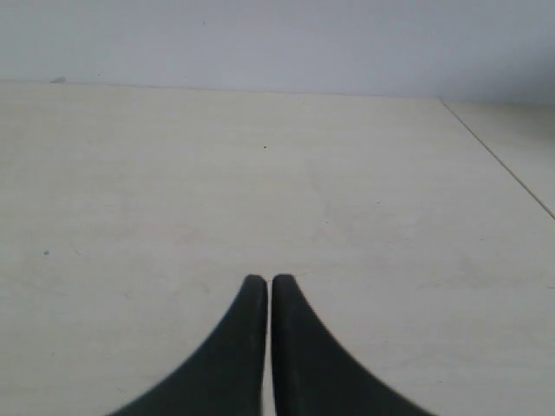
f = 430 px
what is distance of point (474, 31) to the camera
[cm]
64.5cm

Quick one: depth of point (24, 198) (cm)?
41.3cm

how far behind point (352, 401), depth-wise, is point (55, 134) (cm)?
45.2cm

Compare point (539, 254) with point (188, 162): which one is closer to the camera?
Point (539, 254)

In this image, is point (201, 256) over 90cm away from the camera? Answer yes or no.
No

